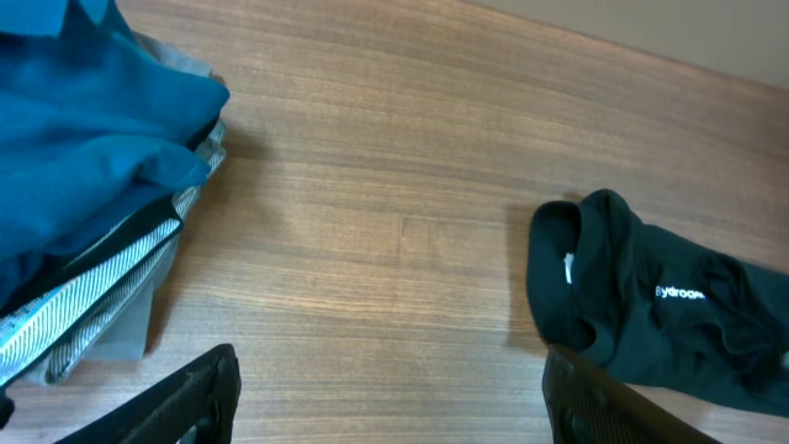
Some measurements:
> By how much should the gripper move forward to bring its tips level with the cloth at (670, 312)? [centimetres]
24.5 cm
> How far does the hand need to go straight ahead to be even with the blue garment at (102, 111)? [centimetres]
15.8 cm
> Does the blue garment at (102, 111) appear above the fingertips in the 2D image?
yes
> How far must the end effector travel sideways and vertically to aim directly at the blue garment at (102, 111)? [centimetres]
16.5 cm left / 3.0 cm up
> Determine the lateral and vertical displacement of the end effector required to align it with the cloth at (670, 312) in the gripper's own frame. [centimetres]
27.3 cm right / 18.1 cm down
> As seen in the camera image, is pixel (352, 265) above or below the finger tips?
above
